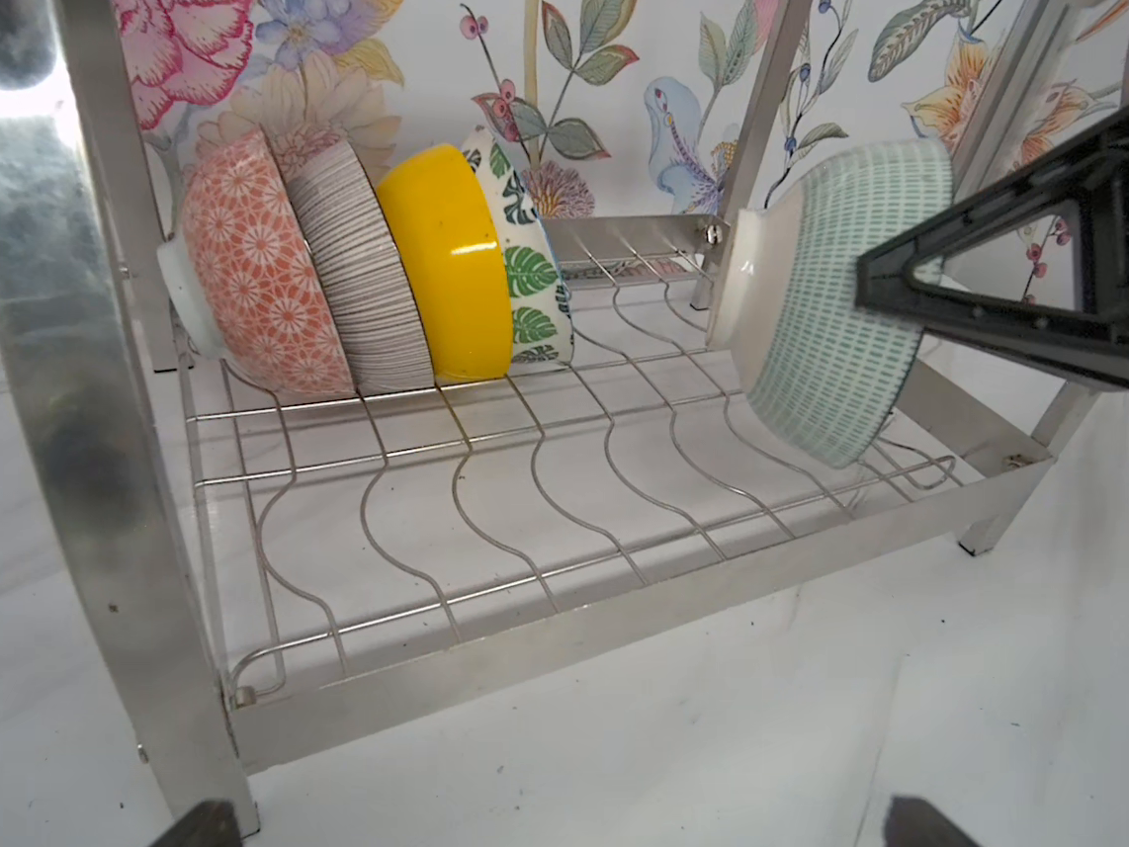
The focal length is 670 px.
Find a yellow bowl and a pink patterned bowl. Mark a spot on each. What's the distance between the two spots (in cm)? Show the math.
Yellow bowl: at (430, 194), depth: about 29.0 cm
Pink patterned bowl: at (252, 264), depth: about 25.5 cm
Difference across the image: about 7.2 cm
Depth difference = 29.0 - 25.5 = 3.5 cm
Distance = sqrt(difference across the image^2 + depth difference^2) = sqrt(7.2^2 + 3.5^2) = 8.0 cm
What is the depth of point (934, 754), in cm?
26.7
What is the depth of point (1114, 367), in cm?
16.9
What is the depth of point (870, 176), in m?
0.21
